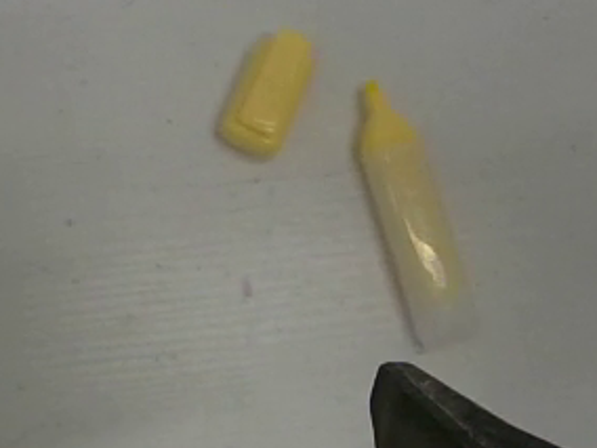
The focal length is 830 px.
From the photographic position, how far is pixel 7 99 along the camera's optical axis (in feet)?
0.972

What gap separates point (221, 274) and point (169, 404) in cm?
5.1

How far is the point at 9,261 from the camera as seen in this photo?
0.933ft

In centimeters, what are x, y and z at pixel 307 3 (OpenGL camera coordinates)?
(0.3, 8.6, -33.5)

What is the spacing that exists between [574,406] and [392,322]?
3.08 inches

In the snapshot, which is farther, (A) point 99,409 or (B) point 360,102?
(B) point 360,102

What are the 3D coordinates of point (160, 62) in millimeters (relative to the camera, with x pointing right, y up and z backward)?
(-53, 61, -314)

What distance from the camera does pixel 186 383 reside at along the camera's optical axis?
0.292 meters

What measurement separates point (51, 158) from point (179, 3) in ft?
0.260

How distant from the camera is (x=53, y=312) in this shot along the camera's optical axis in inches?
11.21

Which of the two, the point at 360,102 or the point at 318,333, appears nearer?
the point at 318,333

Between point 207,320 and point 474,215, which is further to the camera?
point 474,215

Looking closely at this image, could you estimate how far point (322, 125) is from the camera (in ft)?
1.068

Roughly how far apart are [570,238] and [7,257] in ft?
0.712

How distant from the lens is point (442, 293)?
0.313 metres

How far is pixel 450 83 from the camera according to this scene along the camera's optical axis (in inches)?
13.51

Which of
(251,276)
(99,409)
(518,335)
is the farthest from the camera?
(518,335)

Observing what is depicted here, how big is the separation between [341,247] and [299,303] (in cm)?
2.7

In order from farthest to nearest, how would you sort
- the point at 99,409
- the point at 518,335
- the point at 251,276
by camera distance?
the point at 518,335 → the point at 251,276 → the point at 99,409

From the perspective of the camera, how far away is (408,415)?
13.0 centimetres

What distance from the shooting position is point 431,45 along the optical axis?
34.5 centimetres

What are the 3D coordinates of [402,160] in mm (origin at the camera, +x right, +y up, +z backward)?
(38, 23, -319)

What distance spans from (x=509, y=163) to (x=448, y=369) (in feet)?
0.281
